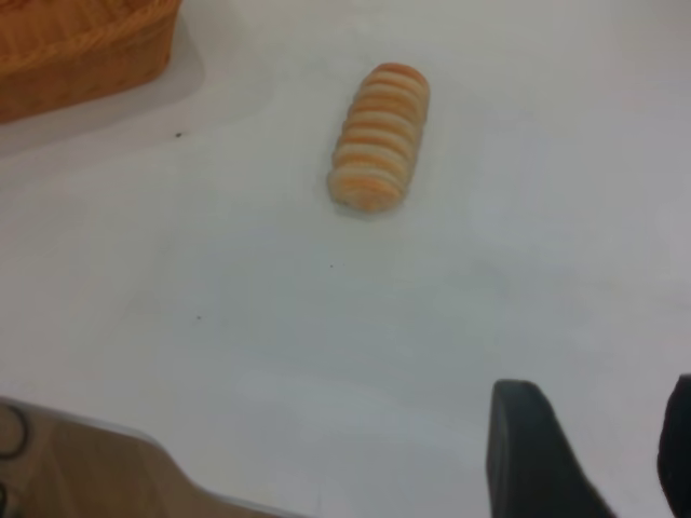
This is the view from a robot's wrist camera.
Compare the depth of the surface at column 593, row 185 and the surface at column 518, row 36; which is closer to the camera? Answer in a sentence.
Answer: That's the surface at column 593, row 185.
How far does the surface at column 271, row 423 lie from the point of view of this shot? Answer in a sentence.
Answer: The surface at column 271, row 423 sits about 425 mm away.
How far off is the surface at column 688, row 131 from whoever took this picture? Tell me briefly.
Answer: Maybe 582 mm.
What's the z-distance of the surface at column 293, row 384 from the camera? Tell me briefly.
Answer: Maybe 439 mm.
